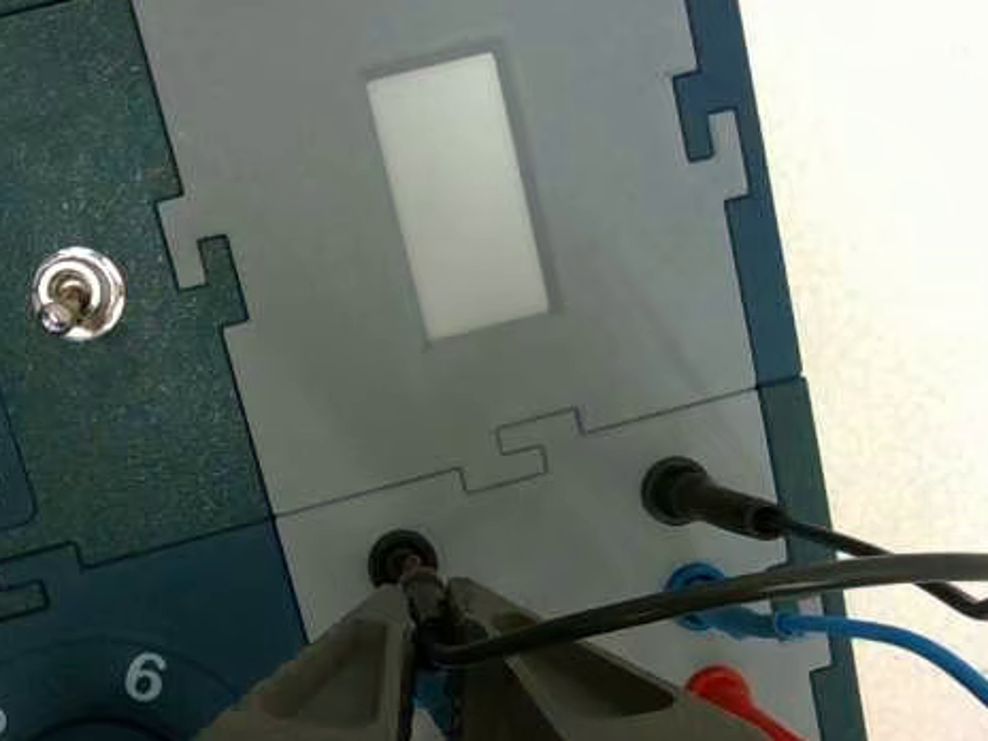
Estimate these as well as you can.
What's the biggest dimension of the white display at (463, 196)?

0.049 m

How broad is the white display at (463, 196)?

0.024 m

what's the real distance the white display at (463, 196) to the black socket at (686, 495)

0.071 m

